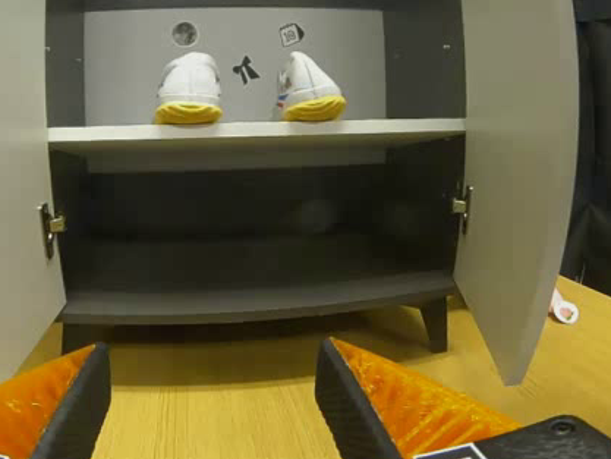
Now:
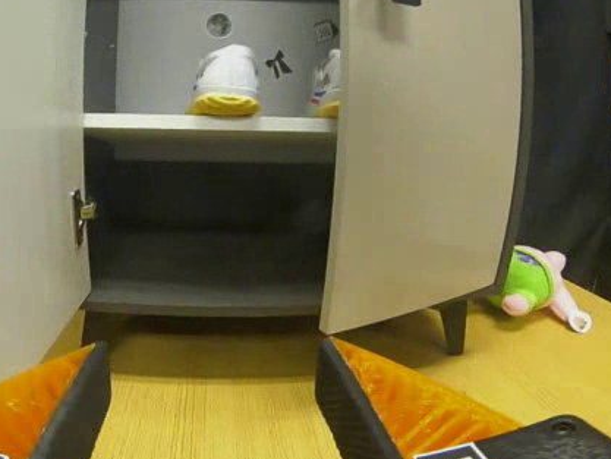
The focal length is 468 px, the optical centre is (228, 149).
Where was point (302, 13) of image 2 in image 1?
[267, 18]
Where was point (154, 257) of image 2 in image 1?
[132, 267]
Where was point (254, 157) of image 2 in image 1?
[225, 164]
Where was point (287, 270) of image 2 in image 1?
[266, 275]
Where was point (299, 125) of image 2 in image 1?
[264, 129]
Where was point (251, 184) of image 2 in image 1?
[224, 190]
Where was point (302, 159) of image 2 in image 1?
[272, 163]
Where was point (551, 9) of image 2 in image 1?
hidden
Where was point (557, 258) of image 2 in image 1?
hidden
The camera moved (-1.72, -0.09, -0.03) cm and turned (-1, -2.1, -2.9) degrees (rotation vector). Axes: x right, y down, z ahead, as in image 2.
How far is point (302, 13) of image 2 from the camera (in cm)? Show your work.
In image 1: (267, 18)
Lens distortion: too large to triangulate
Depth ≈ 68.8 cm
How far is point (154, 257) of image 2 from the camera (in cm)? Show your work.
In image 1: (132, 267)
Lens distortion: too large to triangulate
Depth ≈ 55.7 cm
